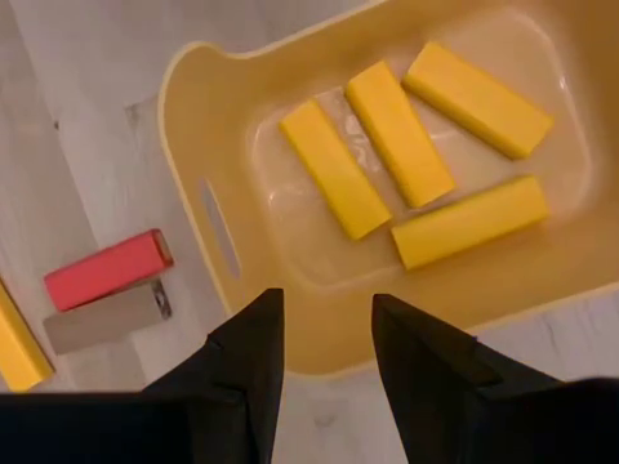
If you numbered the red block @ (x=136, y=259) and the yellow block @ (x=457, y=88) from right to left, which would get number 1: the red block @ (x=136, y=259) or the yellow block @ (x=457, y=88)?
the yellow block
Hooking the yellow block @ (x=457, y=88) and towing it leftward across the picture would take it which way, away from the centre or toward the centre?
toward the centre
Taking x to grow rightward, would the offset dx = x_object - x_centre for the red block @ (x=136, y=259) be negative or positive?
negative
